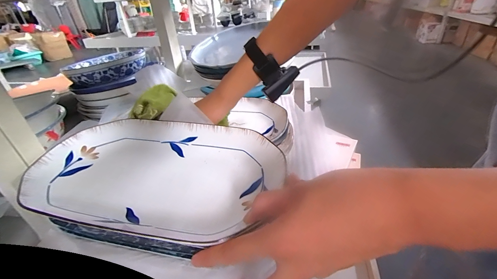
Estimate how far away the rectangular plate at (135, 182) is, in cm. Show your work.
Edge pixels: (31, 165), (280, 186)
Actual size ≈ 30.3 cm
Apparent size = √((280 − 31)² + (186 − 165)²) = 250 px
Focal length ≈ 230 px
Depth = focal length × actual size / apparent size = 230 × 30.3 / 250 = 27.9 cm
